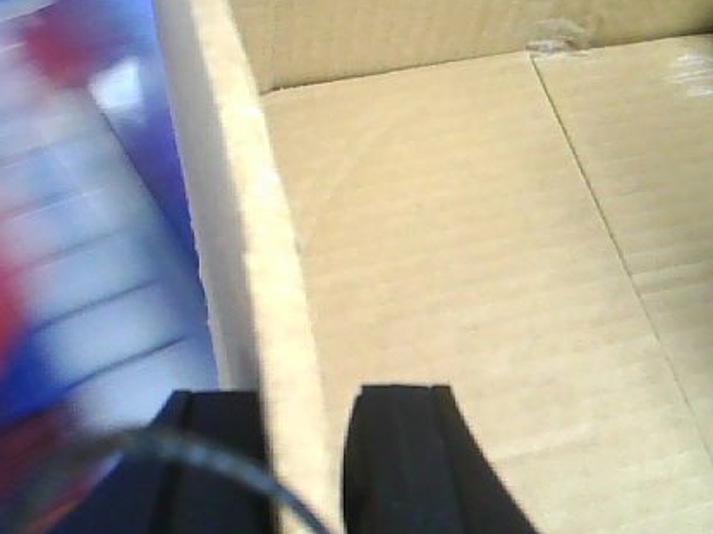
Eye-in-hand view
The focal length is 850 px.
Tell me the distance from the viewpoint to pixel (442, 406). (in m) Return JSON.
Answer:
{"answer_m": 0.10}
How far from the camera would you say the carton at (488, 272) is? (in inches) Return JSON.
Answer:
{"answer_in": 13}
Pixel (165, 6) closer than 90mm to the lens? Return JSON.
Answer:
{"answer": false}
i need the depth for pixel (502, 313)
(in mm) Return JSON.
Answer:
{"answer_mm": 316}
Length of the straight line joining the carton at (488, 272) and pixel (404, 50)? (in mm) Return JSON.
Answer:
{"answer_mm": 96}
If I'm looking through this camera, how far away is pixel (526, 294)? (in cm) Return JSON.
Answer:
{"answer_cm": 32}
